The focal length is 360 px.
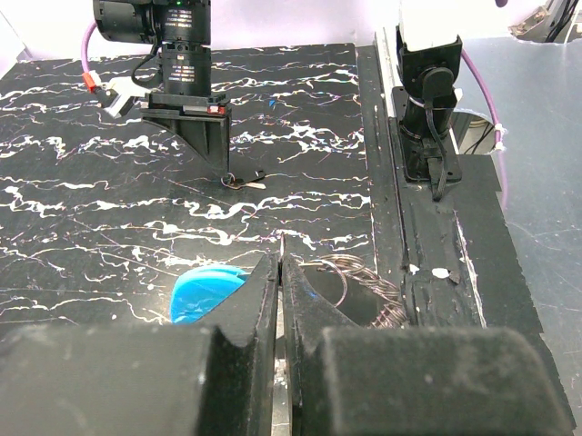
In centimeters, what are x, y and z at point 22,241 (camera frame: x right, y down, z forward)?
(-34.5, 2.7, 46.3)

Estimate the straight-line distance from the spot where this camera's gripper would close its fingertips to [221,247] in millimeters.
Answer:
293

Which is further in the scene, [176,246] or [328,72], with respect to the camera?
[328,72]

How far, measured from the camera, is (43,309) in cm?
40.4

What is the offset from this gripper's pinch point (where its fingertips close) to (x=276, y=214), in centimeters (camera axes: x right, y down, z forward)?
(-0.7, -2.6, 30.4)

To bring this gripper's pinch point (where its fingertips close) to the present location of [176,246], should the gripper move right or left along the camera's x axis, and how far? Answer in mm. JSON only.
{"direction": "left", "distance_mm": 130}

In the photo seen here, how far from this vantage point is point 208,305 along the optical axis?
177 millimetres

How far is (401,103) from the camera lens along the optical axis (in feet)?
1.806

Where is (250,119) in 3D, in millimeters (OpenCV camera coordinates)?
(-54, -162, 566)

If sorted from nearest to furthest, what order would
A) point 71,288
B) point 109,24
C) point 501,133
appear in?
point 109,24 < point 71,288 < point 501,133

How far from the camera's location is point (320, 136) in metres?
0.531

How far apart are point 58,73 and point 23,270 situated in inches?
18.18

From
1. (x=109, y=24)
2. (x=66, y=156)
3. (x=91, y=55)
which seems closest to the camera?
(x=109, y=24)

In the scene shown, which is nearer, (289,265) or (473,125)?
(289,265)

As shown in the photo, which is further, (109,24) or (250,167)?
(250,167)

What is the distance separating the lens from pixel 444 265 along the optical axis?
39.8 cm

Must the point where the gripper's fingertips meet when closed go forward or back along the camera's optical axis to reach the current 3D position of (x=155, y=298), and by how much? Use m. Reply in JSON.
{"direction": "forward", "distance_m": 0.251}

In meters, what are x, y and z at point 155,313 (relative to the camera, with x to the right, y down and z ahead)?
(-0.141, 0.102, 0.390)

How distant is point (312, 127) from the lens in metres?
0.543

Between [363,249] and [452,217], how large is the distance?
0.120 meters

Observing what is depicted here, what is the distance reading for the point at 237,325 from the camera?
0.249 ft

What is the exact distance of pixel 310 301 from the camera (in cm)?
9.4

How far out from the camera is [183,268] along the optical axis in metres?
0.420

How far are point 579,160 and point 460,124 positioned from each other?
15.5 centimetres

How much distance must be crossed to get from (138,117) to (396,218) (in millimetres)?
447

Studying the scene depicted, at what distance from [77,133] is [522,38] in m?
0.799

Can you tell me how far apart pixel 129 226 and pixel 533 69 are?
67.8cm
